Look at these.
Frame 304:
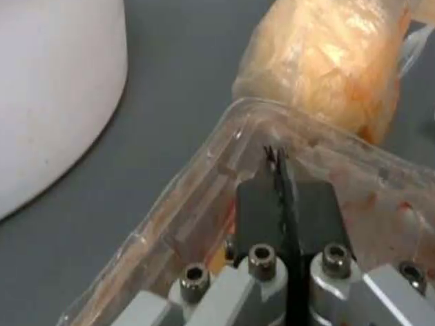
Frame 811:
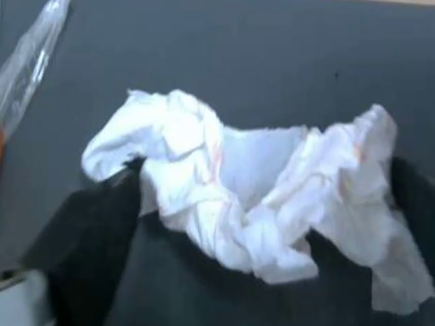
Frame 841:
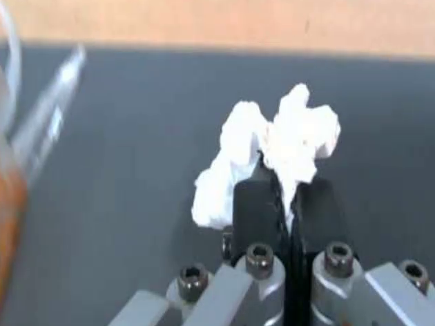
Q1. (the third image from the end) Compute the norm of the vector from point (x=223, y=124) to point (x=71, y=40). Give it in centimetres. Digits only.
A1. 8.1

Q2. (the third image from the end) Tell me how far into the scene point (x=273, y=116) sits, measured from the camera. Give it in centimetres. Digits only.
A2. 16.4

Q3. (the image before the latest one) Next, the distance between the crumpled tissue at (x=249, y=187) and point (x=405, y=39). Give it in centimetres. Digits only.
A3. 11.7

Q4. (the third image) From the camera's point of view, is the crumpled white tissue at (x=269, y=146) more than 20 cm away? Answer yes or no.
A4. No.

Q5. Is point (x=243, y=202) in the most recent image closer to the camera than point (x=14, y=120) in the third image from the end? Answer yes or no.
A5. Yes.

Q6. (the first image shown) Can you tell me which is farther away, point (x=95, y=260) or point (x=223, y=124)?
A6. point (x=223, y=124)

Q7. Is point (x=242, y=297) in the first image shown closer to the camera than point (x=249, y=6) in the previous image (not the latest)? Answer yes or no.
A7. Yes.

